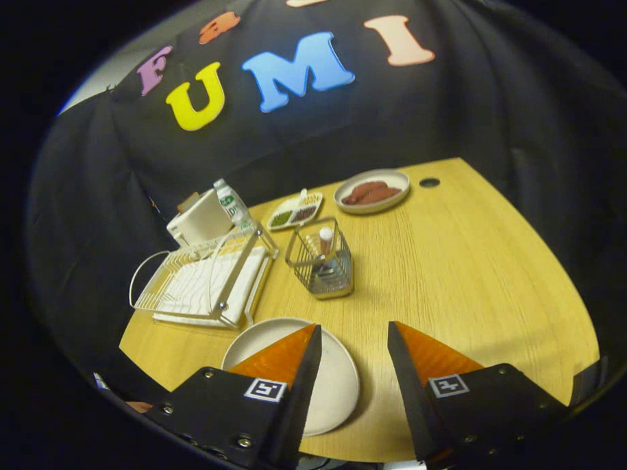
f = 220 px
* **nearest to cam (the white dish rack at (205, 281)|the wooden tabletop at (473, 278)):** wooden tabletop
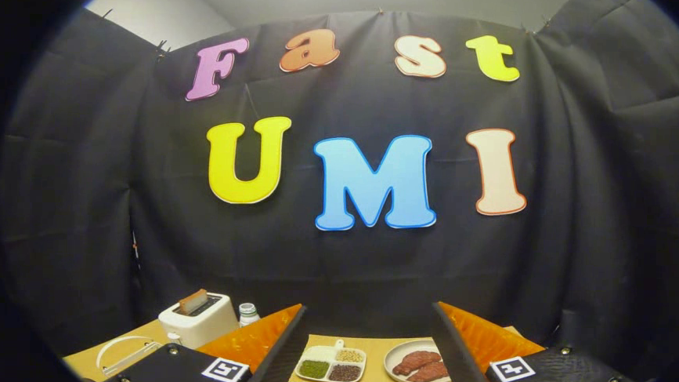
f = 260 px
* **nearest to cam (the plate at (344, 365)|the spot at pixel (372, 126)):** plate at (344, 365)
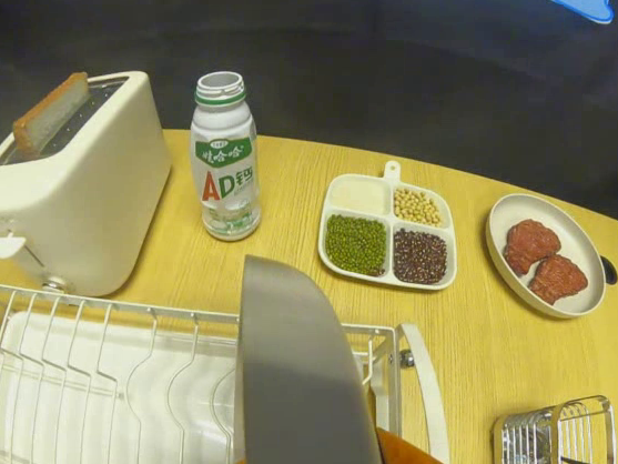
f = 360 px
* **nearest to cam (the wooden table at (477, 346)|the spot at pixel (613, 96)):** wooden table at (477, 346)
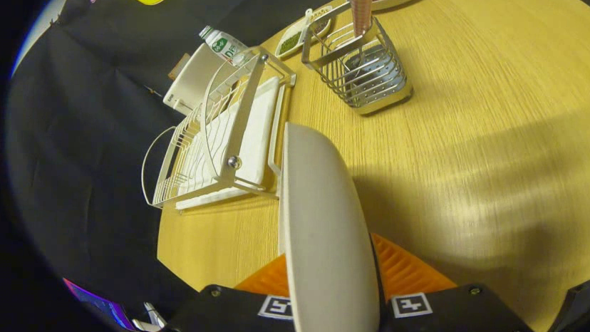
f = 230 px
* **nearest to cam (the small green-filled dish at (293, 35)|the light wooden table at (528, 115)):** light wooden table
